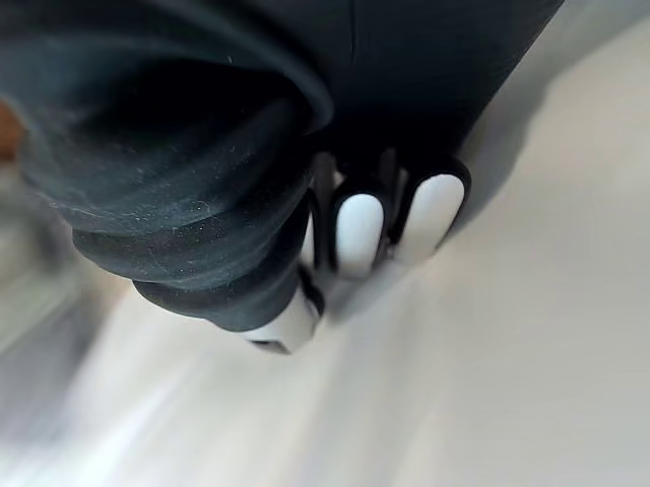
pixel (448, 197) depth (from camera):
9.1 centimeters.
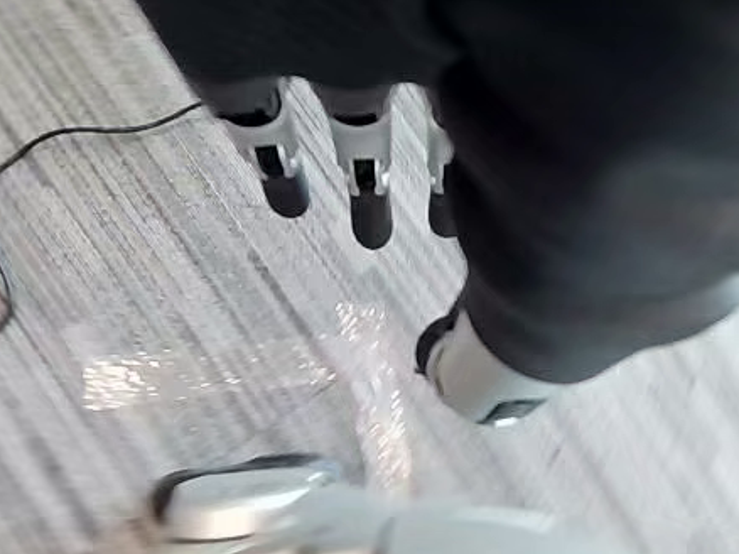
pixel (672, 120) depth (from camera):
4.6 centimeters.
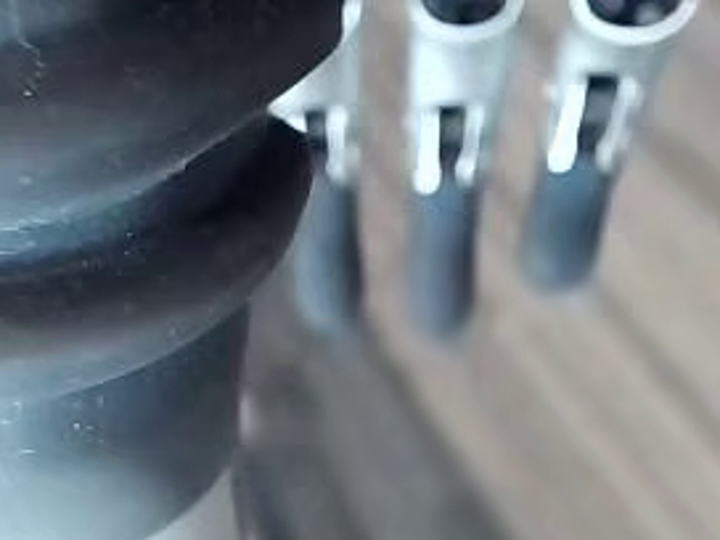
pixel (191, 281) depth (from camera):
6.3 centimeters.
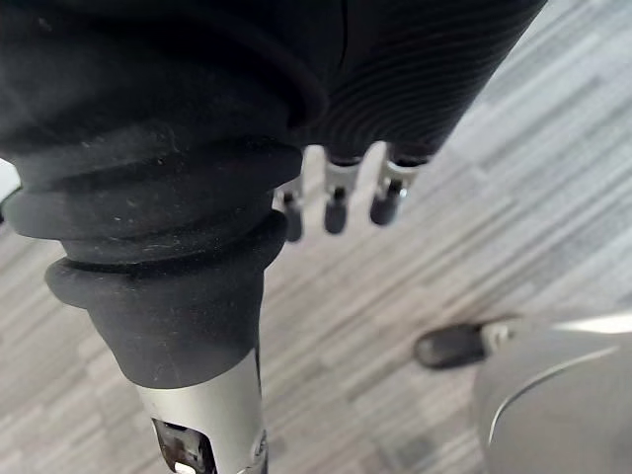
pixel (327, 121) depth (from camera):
8.9 centimeters.
